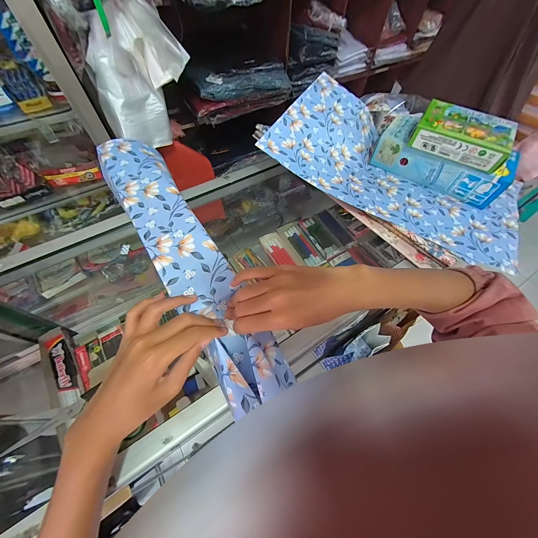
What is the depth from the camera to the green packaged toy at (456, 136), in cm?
42.2
